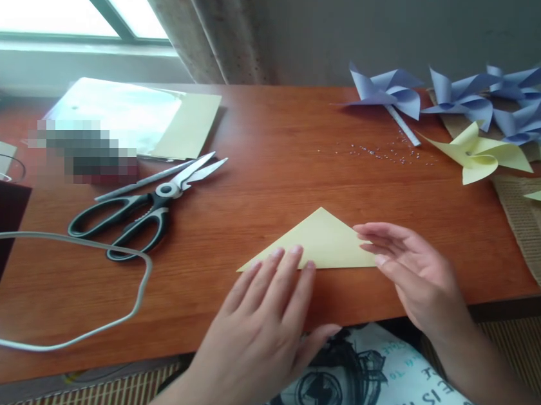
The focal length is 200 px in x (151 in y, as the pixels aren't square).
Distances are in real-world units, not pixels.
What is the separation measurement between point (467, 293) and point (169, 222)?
398 millimetres

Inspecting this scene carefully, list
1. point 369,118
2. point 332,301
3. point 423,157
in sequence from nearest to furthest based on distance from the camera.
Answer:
point 332,301
point 423,157
point 369,118

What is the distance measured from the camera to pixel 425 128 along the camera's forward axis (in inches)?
12.09

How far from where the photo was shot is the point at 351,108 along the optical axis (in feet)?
1.082

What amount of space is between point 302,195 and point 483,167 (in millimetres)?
292

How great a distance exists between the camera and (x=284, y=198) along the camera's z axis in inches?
11.27

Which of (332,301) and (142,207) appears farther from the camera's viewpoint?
(142,207)

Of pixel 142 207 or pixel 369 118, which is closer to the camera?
pixel 142 207

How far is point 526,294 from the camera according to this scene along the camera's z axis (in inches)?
7.52

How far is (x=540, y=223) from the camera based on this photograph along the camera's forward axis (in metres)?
0.217

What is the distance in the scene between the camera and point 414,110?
0.294 m

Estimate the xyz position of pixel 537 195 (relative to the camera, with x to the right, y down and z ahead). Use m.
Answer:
(0.411, -0.015, 0.223)

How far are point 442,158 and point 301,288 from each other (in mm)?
333

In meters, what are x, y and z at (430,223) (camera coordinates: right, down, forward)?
(0.225, 0.040, 0.243)

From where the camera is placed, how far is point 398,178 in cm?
27.5

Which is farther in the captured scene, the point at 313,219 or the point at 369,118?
the point at 369,118

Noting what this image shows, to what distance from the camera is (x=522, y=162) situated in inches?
9.06

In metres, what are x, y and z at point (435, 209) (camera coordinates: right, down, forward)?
(0.241, 0.013, 0.250)

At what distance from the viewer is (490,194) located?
244mm

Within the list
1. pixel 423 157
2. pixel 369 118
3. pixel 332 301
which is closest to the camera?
pixel 332 301

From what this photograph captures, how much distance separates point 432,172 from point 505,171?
0.126 metres

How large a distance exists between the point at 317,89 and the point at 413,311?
1.445ft

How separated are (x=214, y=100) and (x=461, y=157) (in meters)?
0.405
